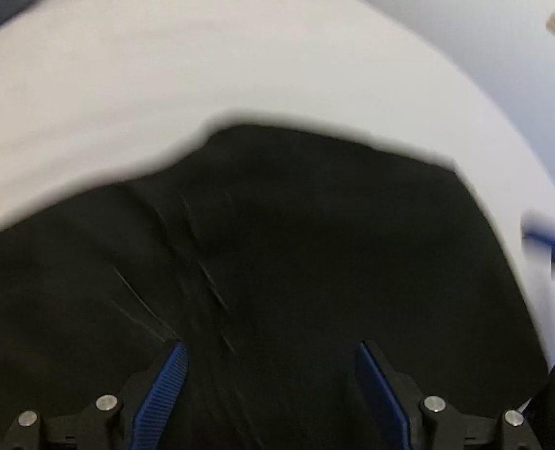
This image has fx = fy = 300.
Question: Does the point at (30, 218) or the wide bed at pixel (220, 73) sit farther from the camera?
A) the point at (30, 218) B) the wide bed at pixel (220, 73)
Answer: B) the wide bed at pixel (220, 73)

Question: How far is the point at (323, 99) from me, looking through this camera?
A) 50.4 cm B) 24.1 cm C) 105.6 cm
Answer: B) 24.1 cm

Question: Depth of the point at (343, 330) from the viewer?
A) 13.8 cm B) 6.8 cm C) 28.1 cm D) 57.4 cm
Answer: A) 13.8 cm

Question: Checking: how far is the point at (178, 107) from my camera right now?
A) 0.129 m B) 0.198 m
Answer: B) 0.198 m

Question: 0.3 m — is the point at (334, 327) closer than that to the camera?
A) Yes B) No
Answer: A) Yes

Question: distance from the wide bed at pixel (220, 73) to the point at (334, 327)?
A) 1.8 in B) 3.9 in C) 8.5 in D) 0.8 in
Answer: C) 8.5 in

